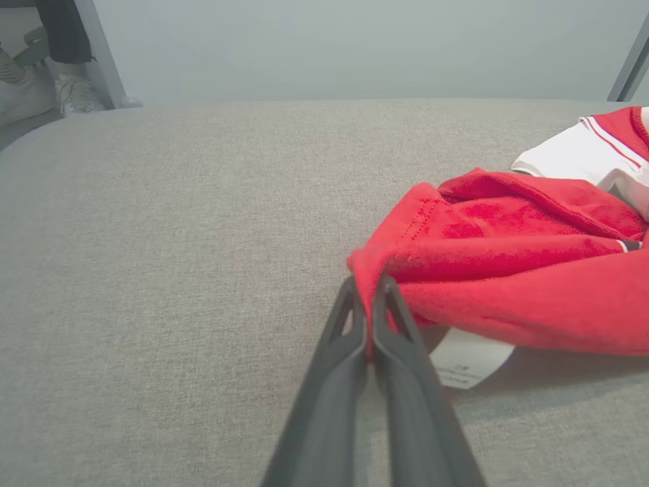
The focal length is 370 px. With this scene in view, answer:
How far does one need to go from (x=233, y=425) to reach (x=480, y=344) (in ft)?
0.368

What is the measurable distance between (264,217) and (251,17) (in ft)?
1.630

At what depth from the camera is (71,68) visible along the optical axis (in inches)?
49.14

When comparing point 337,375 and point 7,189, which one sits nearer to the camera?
point 337,375

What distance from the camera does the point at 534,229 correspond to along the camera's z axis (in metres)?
0.196

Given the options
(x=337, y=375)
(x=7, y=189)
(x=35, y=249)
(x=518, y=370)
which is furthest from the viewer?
(x=7, y=189)

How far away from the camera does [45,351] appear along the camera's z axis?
197 millimetres

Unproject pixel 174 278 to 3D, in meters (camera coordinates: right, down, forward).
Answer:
(-0.084, 0.020, 0.221)

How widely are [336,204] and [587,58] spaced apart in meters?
0.699

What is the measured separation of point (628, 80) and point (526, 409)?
830 millimetres

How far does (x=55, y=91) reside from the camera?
4.436 ft

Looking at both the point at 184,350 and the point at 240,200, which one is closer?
the point at 184,350

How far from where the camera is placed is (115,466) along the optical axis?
0.157 m

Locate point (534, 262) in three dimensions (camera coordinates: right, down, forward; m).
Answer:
(0.076, 0.007, 0.126)

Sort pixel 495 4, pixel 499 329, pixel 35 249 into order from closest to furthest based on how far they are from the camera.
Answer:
pixel 499 329 → pixel 35 249 → pixel 495 4

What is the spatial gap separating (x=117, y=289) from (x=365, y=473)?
0.164m

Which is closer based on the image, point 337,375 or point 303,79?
point 337,375

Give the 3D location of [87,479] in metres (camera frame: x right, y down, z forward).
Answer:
(-0.096, 0.095, 0.154)

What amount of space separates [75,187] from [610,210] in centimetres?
37.1

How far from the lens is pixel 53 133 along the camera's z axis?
35.9 centimetres

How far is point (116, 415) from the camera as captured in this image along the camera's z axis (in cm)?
17.1

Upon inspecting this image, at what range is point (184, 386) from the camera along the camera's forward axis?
177 millimetres

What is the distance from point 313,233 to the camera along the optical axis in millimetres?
240
